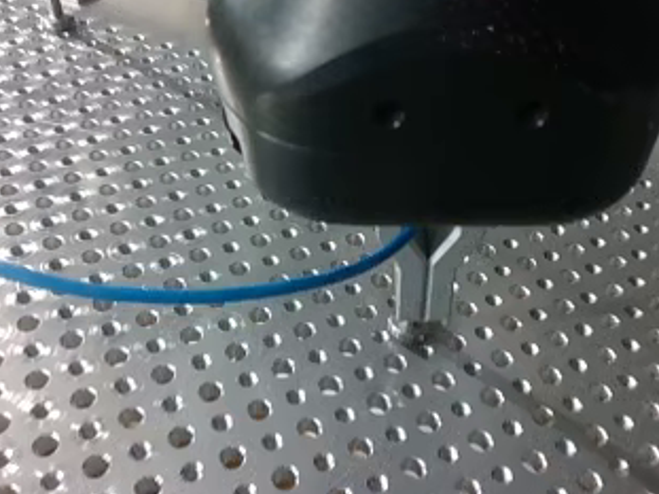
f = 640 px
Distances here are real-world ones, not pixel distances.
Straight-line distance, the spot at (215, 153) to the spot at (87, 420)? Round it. 0.16 m
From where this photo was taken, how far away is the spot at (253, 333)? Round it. 0.26 m
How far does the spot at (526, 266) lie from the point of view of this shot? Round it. 0.30 m
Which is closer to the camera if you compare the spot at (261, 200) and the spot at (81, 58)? the spot at (261, 200)
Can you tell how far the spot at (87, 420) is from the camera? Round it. 0.23 m
